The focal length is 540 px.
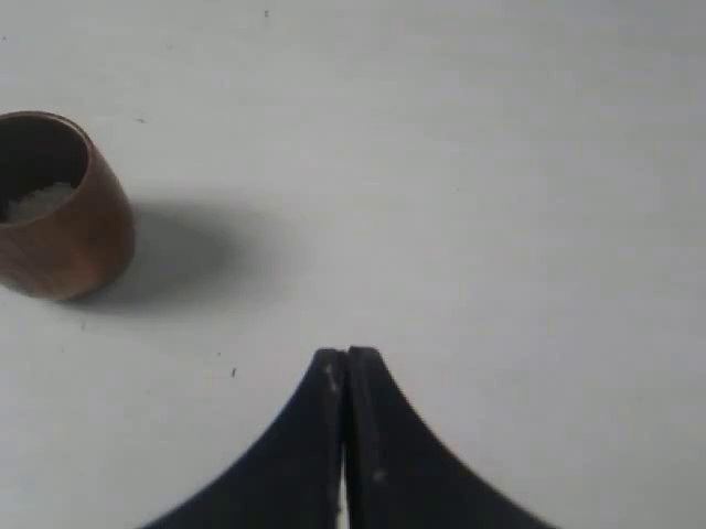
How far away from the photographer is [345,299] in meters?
0.32

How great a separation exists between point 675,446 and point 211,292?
265 millimetres

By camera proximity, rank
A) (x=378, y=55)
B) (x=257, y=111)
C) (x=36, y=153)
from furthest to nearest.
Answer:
(x=378, y=55), (x=257, y=111), (x=36, y=153)

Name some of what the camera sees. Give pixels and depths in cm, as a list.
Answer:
- cup (77, 244): 25.4 cm

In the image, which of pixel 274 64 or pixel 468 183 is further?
pixel 274 64

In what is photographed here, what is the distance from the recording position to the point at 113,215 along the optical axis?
10.59 inches

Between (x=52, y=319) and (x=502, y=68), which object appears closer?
(x=52, y=319)

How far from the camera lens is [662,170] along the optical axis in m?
0.40

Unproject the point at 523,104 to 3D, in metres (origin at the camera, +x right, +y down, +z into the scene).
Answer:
(0.131, -0.105, 0.417)

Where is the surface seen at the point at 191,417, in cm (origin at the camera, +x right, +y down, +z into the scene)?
(-8.0, 8.8, 27.3)

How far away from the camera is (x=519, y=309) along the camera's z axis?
1.064 feet

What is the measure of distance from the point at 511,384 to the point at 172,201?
0.23 meters

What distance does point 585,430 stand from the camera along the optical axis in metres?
0.29

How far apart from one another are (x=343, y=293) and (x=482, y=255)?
93mm

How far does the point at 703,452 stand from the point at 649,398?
0.118ft

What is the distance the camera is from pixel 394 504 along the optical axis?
0.06 meters

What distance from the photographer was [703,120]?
430 millimetres

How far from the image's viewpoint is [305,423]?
84mm
